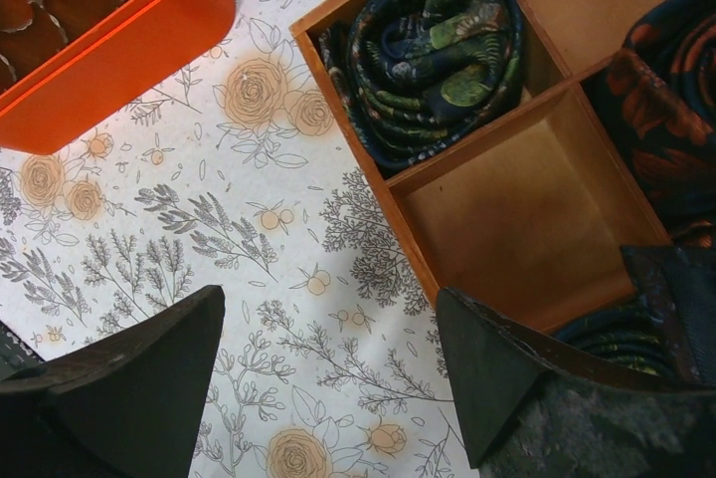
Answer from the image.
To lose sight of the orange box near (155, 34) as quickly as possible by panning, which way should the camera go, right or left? Right
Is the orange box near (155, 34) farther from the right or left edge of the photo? Right
